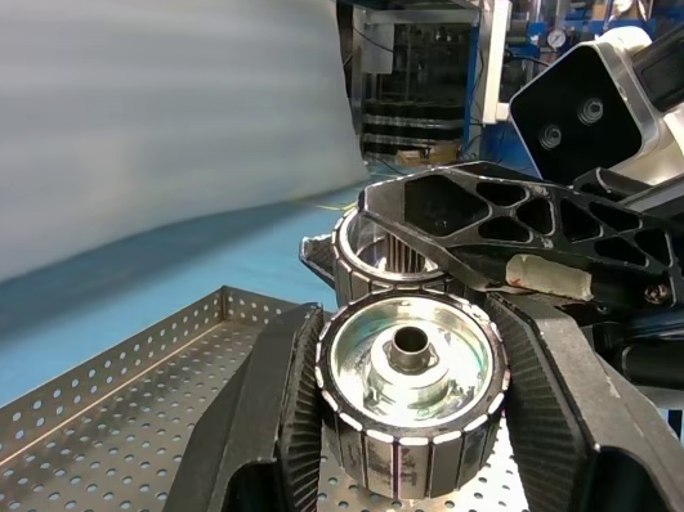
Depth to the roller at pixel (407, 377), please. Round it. 8 cm
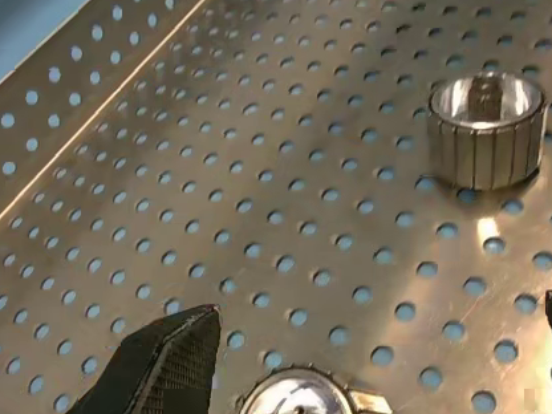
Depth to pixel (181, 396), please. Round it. 8 cm
